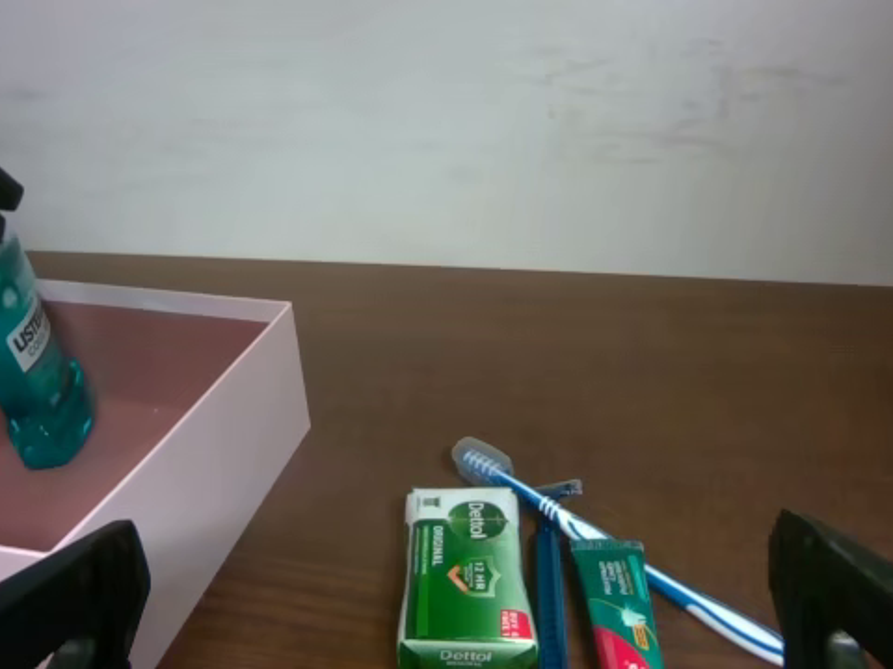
If you nudge a selection box from the green Dettol packet at x=467, y=629 to the toothpaste tube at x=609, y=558 on this image using arrow keys, do you press left or right?
Options: left | right
right
To stack the green Dettol packet at x=467, y=629 on top of the toothpaste tube, which way across the picture must the green Dettol packet at x=467, y=629 be moved, right or left?
Options: right | left
right
